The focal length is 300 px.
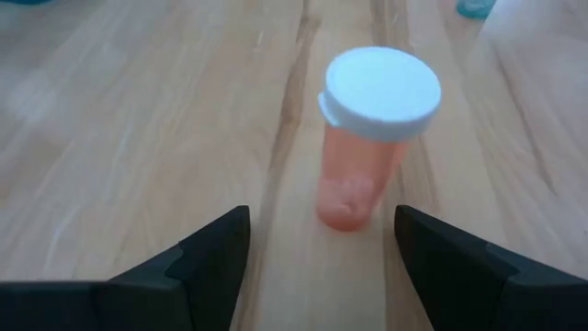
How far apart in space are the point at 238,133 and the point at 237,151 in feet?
0.034

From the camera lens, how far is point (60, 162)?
0.128 m

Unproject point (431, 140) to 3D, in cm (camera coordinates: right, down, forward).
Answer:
(6.3, -1.3, 13.8)

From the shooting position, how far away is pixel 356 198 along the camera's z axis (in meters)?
0.094

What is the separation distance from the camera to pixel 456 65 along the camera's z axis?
0.557 ft

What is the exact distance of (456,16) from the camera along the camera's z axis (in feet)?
0.659

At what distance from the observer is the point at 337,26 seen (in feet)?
0.628

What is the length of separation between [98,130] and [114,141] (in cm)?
1.2

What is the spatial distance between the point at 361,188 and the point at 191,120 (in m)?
0.093

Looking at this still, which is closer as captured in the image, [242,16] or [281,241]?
[281,241]

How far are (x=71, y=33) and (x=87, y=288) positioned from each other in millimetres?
211

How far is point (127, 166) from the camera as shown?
0.417ft

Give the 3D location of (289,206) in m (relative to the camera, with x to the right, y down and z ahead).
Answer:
(-0.003, 0.015, 0.117)

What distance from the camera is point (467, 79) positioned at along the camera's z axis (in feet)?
0.535

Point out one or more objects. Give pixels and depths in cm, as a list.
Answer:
- orange medicine bottle (368,138): 6.7 cm

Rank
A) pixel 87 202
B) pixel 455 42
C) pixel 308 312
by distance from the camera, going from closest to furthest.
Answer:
1. pixel 308 312
2. pixel 87 202
3. pixel 455 42

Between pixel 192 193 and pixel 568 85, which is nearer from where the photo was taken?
pixel 192 193

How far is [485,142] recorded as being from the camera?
138 mm
